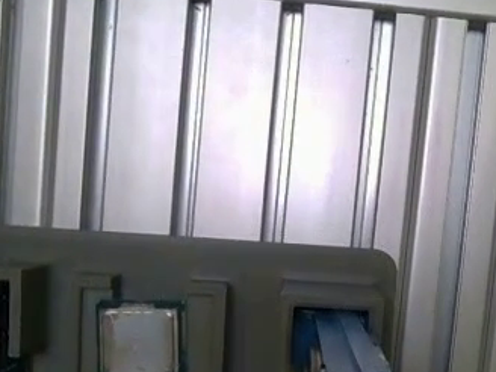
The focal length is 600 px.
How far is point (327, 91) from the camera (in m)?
0.253
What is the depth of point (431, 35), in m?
0.253
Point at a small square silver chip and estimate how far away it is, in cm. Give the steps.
Position in the image: (139, 342)
Opposite edges: (97, 345), (182, 342)
Span in pixels = √((182 − 97)² + (345 − 342)²) = 85 px
Real span ≈ 3.5 cm
Distance from the camera = focal length × real span / span in pixels = 600 × 3.5 / 85 = 24.7 cm
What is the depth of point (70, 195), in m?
0.255
